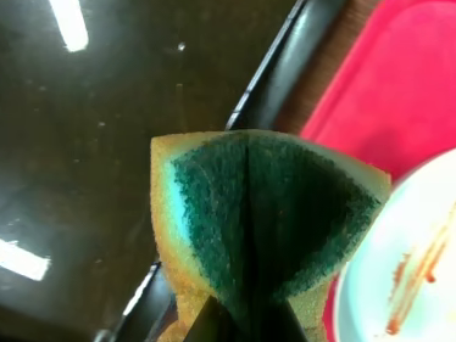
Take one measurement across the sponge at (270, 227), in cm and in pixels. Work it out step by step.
Physical span: about 3.7 cm
Opposite edges: (270, 132), (270, 304)
Apparent span = 304 - 132 = 172 px
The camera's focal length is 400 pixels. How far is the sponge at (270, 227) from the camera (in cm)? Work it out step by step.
Distance = focal length * physical span / apparent span = 400 * 3.7 / 172 = 8.6 cm
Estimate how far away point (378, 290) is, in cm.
23.7
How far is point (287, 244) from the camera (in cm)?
8.2
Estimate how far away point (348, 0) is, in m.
0.197
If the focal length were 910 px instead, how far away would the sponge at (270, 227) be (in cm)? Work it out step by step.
Distance = focal length * physical span / apparent span = 910 * 3.7 / 172 = 19.6 cm
